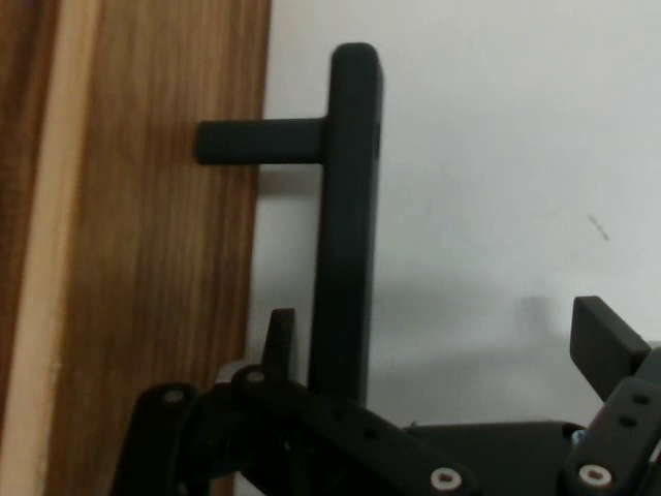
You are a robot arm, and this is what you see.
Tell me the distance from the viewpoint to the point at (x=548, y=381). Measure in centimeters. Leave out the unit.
21.1

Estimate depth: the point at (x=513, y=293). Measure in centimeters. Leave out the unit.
21.9

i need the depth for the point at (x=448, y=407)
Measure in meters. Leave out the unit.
0.218

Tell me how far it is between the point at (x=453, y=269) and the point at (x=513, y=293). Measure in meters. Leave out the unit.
0.022

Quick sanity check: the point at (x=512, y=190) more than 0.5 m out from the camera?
No

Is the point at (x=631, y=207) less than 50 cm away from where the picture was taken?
Yes

